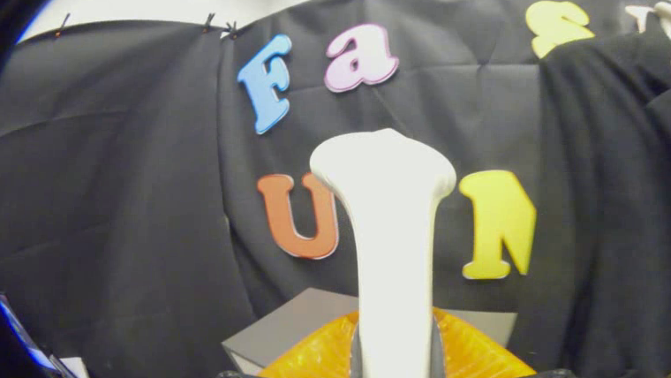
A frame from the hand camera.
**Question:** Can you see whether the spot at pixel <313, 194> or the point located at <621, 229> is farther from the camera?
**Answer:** The spot at pixel <313, 194>.

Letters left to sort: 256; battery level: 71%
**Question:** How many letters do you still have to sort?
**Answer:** I still have 256 letters to sort.

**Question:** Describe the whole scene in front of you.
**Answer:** A black cloth hangs across most of the view, with blue, pink, orange and yellow letters on it. A tall white object with a rounded, flared top rises through the middle, with shiny orange pieces on both sides of its base. A flat grey shape sits behind them at the bottom, and a bright, pale area shows above the cloth at the top left.

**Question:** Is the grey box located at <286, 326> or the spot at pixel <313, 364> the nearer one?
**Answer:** The spot at pixel <313, 364> is nearer the lens.

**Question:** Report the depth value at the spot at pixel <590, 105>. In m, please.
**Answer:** Estimated at 0.159 m.

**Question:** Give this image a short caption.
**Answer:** Colourful letters on black cloth

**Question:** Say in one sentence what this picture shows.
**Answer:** Colourful letters are attached to a hanging black cloth, with a long white object with a flared top standing upright in front of them.

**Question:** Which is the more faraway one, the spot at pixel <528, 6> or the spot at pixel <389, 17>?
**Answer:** The spot at pixel <389, 17>, it's more distant.

